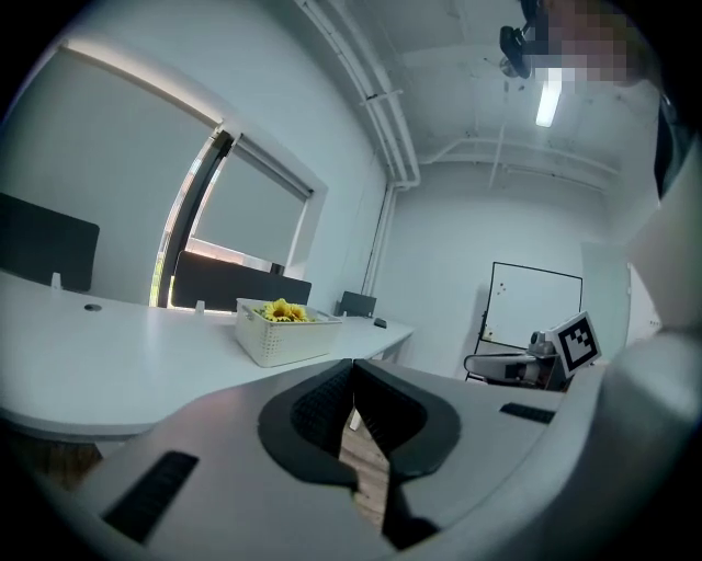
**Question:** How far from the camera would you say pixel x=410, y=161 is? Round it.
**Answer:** 69 in.

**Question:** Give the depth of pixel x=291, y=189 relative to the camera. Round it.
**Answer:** 45 in.

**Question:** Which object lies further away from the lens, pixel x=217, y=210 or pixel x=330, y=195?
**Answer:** Pixel x=330, y=195.

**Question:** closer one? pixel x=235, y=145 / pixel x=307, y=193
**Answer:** Pixel x=235, y=145.

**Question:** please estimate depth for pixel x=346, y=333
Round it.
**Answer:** 39 in.

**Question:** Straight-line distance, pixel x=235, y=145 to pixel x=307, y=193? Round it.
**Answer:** 26 in.

